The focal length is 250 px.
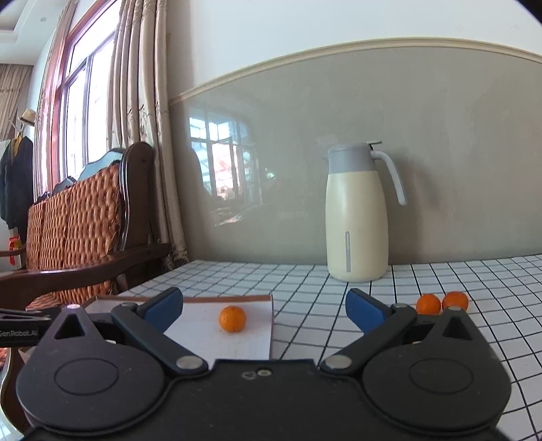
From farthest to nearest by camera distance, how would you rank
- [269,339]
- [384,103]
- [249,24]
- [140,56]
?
[140,56] → [249,24] → [384,103] → [269,339]

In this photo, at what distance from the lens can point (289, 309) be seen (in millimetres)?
414

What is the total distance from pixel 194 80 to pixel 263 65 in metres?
0.276

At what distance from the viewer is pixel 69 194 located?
90.5 cm

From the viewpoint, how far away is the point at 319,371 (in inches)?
2.14

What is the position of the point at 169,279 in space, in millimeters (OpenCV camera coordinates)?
(-249, 125, 616)

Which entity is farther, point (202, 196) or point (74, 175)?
point (74, 175)

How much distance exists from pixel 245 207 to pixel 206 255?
0.220m

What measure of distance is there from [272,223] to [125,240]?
43.8 centimetres

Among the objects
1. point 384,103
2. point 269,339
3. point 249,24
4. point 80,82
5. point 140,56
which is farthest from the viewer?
point 80,82

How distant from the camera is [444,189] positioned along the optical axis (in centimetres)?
48.8

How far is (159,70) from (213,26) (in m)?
0.251

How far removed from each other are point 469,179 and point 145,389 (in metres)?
0.678

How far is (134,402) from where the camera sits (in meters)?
0.038

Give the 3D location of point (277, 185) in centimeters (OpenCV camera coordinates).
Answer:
(3.1, -12.3, 67.0)

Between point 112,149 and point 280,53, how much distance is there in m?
0.688

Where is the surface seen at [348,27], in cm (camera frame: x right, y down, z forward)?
(22.7, -56.2, 50.4)

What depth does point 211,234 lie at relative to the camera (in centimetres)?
79.1

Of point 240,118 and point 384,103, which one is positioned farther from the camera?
point 240,118

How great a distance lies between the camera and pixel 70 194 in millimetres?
899

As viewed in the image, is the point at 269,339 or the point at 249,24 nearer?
the point at 269,339

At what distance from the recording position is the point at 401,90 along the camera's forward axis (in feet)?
1.599

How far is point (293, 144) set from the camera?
24.91 inches
